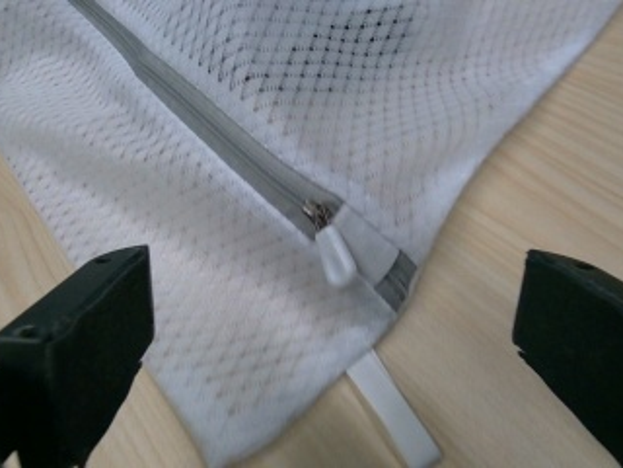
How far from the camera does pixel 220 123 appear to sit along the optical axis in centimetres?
18.9

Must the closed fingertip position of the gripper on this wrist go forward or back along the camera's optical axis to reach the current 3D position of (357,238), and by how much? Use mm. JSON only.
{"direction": "forward", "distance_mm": 48}

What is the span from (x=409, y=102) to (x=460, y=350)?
0.117m

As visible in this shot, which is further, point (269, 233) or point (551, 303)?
point (269, 233)

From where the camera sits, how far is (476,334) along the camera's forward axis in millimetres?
141

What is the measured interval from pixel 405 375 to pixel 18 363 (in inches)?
4.30

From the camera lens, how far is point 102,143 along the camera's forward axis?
0.196 meters

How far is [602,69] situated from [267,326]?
0.667 feet

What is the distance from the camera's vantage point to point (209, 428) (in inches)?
5.00

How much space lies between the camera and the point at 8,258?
0.535ft

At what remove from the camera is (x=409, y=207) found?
0.552ft

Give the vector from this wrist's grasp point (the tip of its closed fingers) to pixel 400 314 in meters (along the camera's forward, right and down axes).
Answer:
(0.033, 0.027, 0.021)

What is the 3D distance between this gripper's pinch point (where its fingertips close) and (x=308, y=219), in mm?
54

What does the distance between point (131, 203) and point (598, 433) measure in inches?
6.62

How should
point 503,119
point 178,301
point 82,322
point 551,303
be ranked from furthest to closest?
point 503,119, point 178,301, point 551,303, point 82,322

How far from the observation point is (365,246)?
15.9 cm

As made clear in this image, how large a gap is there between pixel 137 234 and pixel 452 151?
0.136 meters

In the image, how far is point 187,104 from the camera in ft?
0.643

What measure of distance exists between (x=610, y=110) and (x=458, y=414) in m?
0.158

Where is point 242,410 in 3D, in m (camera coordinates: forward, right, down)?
(0.129, -0.021, 0.054)

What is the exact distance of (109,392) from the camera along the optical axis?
2.79 inches

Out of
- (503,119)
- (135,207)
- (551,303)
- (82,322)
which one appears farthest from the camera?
(503,119)

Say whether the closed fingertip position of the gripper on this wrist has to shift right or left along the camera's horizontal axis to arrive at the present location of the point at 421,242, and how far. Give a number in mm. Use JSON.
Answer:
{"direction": "right", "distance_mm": 37}

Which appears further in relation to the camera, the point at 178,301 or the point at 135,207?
the point at 135,207

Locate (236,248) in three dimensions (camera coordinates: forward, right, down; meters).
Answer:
(0.162, -0.029, 0.006)

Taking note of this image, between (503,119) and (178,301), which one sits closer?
(178,301)

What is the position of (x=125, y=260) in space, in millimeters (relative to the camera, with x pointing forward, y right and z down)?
(80, -36, 5)
